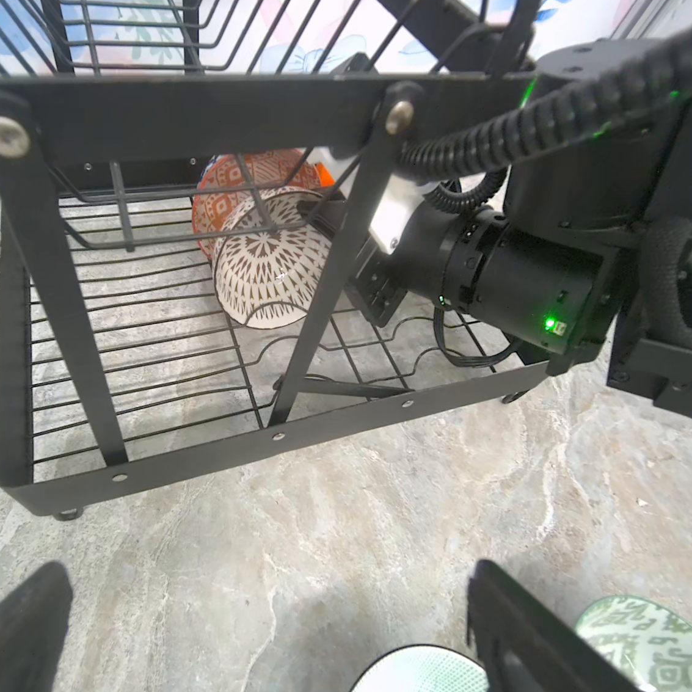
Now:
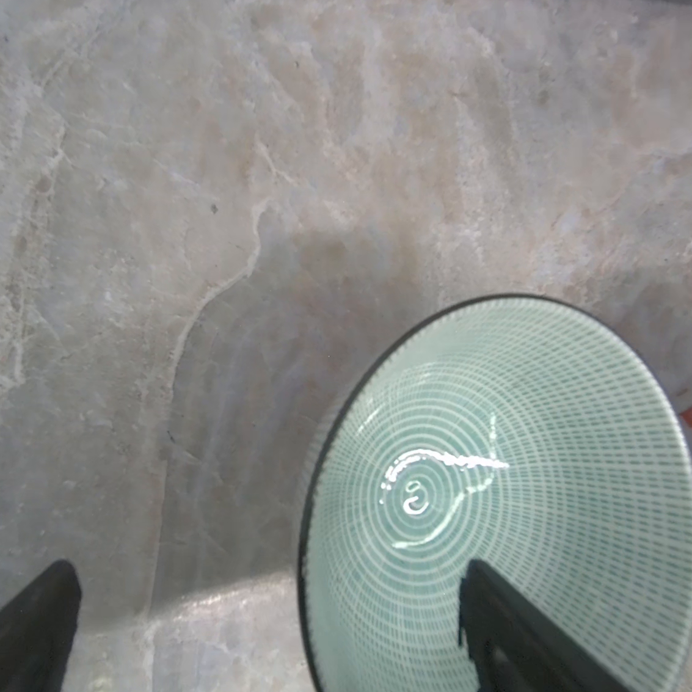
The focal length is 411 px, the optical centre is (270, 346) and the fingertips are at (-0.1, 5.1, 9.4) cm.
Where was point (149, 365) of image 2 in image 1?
out of view
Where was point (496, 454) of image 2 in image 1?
out of view
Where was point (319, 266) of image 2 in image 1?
[311, 621]
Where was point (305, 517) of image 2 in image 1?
out of view
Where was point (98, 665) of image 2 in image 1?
out of view
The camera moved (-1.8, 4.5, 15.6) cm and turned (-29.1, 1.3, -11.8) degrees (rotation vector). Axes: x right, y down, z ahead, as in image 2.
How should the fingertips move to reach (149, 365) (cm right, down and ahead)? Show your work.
Match in image 1: out of view, so can't triangulate
Depth ~ 13.4 cm
Right of the camera = (x - centre x) * depth / focal length = (149 - 270) * 13.4 / 411 = -3.9 cm
Down from the camera = (y - centre y) * depth / focal length = (365 - 346) * 13.4 / 411 = 0.6 cm
Offset = (right, down, depth) - fingertips = (-3.9, 0.6, 13.4) - (-0.1, 5.1, 9.4) = (-3.8, -4.5, 4.0) cm
If I closed now, would that point be between the fingertips? no
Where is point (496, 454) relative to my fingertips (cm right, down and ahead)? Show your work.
Match in image 1: out of view, so can't triangulate
Depth ~ 14.0 cm
Right of the camera ~ 7.7 cm
Down from the camera ~ 3.5 cm
Offset = (right, down, depth) - fingertips = (7.7, 3.5, 14.0) - (-0.1, 5.1, 9.4) = (7.8, -1.6, 4.6) cm
If I closed now, would that point be between the fingertips? no
